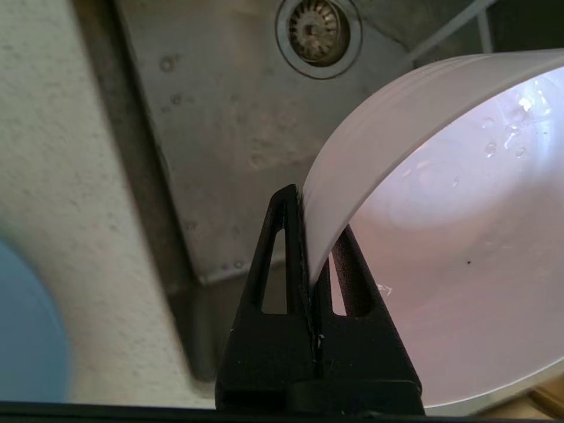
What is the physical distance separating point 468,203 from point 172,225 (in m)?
0.347

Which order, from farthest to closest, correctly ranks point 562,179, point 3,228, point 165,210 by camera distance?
point 165,210 > point 3,228 > point 562,179

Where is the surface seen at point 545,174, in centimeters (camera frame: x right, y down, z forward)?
(10.4, -1.5, 15.6)

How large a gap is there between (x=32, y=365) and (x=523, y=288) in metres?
0.262

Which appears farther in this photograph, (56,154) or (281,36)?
(281,36)

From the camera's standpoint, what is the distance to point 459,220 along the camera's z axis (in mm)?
171

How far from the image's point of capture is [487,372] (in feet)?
0.525

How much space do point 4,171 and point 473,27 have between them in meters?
0.599

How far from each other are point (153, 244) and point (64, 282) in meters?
0.064

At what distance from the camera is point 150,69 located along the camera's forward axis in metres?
0.437

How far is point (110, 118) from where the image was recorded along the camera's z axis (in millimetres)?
246

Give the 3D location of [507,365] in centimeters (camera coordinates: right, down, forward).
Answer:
(9.2, 6.3, 15.9)

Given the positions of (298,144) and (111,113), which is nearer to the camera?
(111,113)

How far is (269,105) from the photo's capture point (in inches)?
18.97

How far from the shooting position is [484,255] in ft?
0.572

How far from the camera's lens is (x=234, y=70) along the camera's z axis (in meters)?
0.467

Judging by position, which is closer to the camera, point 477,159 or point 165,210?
point 477,159

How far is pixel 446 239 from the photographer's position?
0.574 ft

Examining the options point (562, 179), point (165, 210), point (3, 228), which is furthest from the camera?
point (165, 210)

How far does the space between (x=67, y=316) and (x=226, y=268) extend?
0.835 ft

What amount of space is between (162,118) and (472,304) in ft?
1.264

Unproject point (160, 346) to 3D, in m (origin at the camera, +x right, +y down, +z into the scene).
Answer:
(-0.083, 0.092, 0.254)

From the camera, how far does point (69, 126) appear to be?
0.232m
